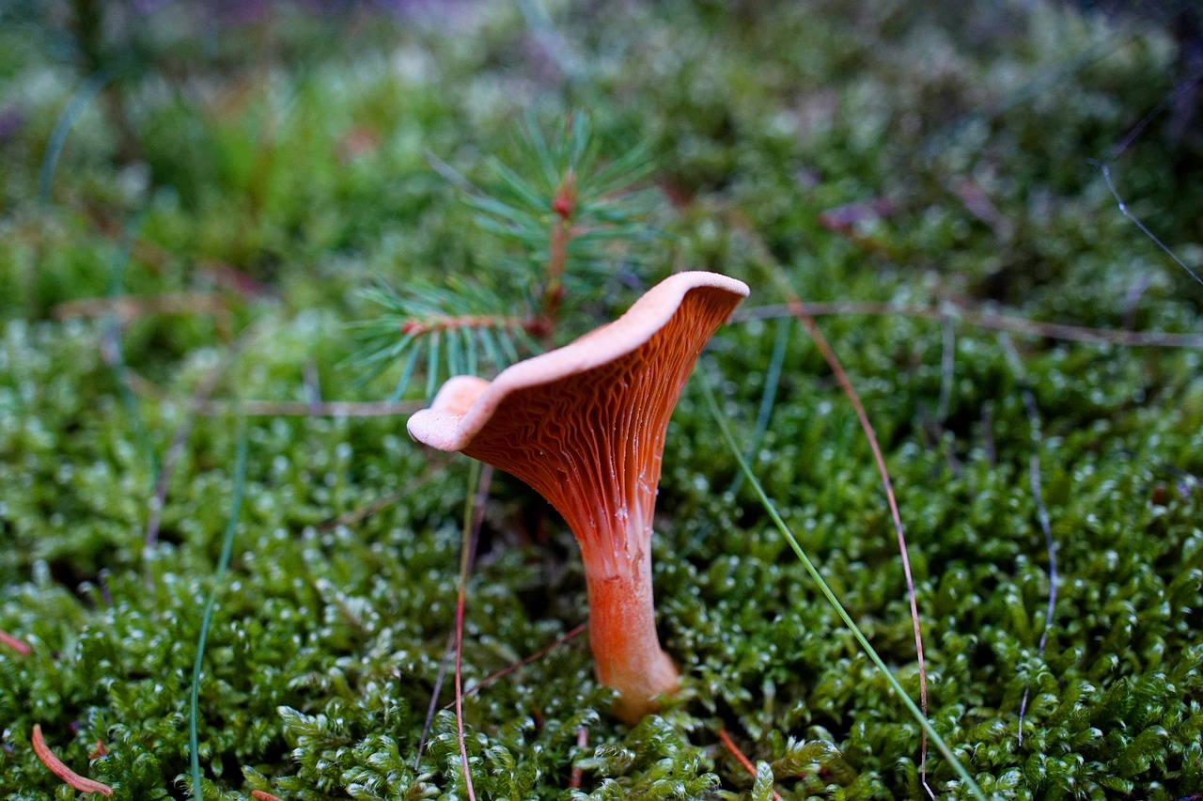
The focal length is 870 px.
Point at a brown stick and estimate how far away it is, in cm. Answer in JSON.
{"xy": [63, 767], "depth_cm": 11.4}
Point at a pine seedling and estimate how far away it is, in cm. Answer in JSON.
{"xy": [538, 266], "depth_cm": 13.6}
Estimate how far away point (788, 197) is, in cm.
19.0
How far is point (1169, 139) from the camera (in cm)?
18.3
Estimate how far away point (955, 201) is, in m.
0.187
